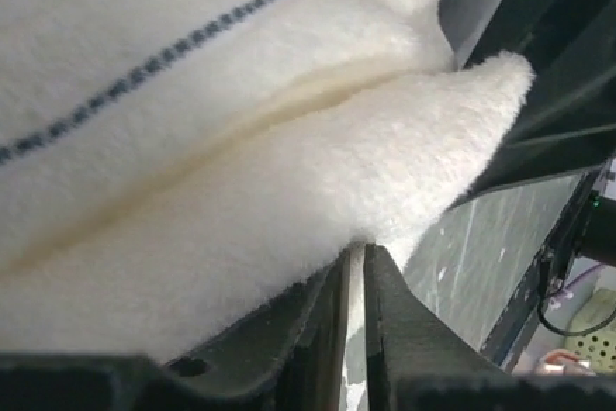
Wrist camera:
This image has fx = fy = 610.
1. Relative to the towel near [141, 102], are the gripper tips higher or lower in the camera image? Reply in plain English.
The gripper tips are lower in the camera image.
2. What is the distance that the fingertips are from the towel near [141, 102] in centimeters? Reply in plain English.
About 6.4 centimeters from the towel.
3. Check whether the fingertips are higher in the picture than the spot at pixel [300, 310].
Yes.
